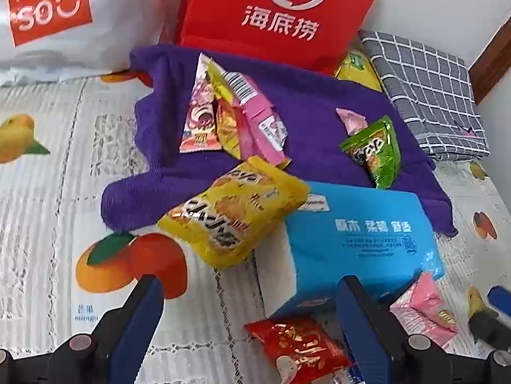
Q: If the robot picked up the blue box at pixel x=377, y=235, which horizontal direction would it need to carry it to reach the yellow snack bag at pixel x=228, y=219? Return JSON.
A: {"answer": "left"}
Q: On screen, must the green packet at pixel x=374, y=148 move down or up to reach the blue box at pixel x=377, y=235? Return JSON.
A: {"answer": "down"}
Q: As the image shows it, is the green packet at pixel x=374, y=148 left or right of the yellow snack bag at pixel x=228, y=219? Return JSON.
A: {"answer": "right"}
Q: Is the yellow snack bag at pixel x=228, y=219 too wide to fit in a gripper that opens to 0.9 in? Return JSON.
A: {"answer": true}
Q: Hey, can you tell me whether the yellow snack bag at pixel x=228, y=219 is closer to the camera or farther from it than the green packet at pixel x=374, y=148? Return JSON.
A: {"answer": "closer"}
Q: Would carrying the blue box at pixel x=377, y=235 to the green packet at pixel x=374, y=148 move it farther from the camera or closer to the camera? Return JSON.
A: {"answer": "farther"}
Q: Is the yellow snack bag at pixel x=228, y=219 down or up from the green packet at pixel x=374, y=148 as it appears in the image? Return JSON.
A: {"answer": "down"}
